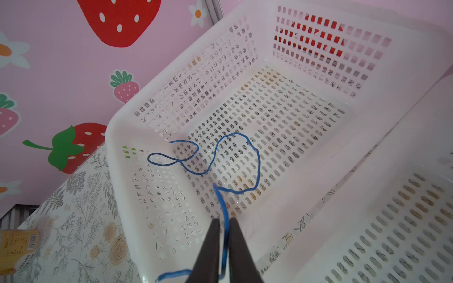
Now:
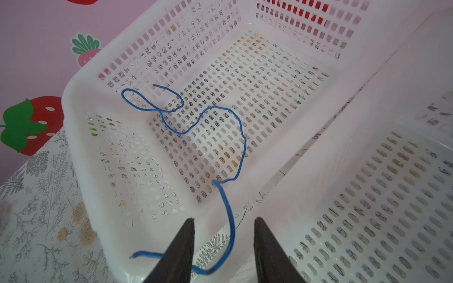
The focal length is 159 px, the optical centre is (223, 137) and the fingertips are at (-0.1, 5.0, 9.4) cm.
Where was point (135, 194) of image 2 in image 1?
[161, 218]
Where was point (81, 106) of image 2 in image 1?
[120, 140]
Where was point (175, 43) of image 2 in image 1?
[199, 80]
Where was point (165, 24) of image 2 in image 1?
[192, 67]
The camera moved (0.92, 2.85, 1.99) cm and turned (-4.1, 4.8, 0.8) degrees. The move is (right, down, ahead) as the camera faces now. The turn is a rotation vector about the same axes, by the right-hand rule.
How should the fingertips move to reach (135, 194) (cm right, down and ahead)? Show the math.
Same point in image 1: (161, 218)
Lens distortion: small, but non-square pixels can throw off triangulation
Depth: about 16.8 cm
Right of the camera: about -9.4 cm
Down from the camera: about 5.7 cm
Offset = (right, down, depth) - fingertips = (-9.4, 5.7, 16.8) - (-0.1, 5.0, 9.4) = (-9.3, 0.7, 7.4) cm
Is that point where the fingertips would close? no
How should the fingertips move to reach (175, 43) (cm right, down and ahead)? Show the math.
Same point in image 1: (199, 80)
Lens distortion: small
Corrected for the turn = (199, 80) rotated by (4.1, -4.8, -0.8) degrees = (183, 66)
Shift in y = 66 - 43 = 23 px
Pixels from centre = 66 - 137 = -71 px
Depth = (focal length * move down - pixels from centre * move ahead) / shift = (159 * 2.85 - (-71) * 1.99) / 23 = (453.15 - (-141.29)) / 23 = 594.44 / 23 = 25.8 cm
Right of the camera: about -7.8 cm
Down from the camera: about -14.4 cm
Offset = (right, down, depth) - fingertips = (-7.8, -14.4, 25.8) - (-0.1, 5.0, 9.4) = (-7.7, -19.4, 16.4) cm
Is that point where the fingertips would close? no
